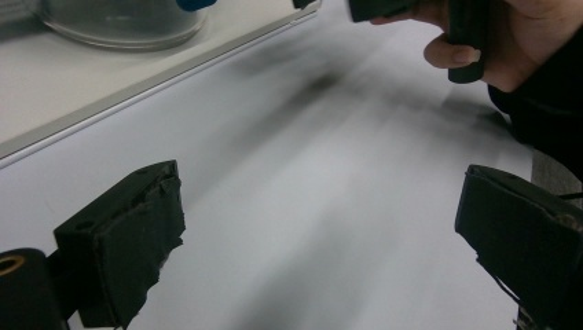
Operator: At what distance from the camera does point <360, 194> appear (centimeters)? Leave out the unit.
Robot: 20.3
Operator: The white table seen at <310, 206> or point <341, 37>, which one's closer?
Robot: white table seen at <310, 206>
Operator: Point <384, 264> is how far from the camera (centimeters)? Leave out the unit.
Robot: 17.5
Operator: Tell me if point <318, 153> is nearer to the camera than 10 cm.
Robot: no
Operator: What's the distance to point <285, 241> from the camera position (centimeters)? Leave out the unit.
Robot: 16.9
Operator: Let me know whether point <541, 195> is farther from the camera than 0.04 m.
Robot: yes
